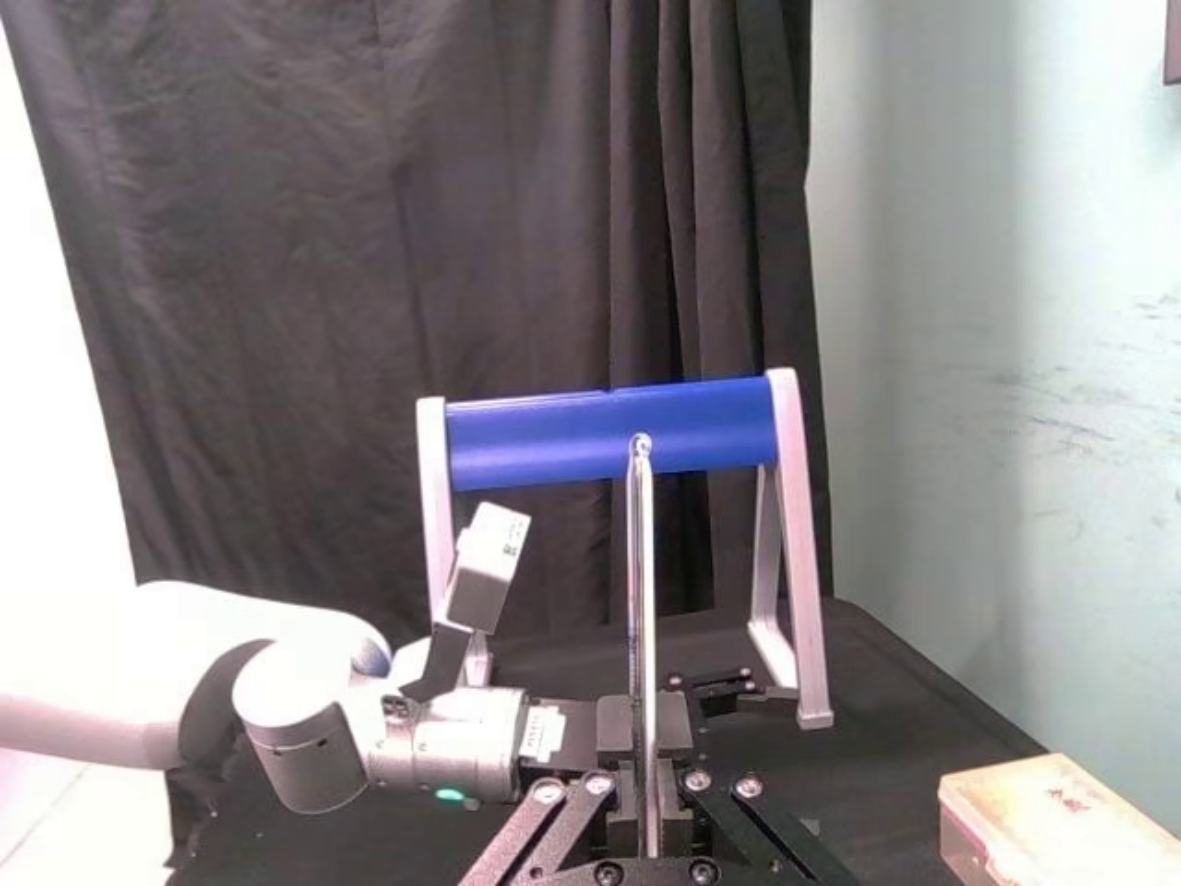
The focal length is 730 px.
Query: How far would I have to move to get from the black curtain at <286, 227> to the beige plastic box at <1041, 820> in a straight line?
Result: roughly 1325 millimeters
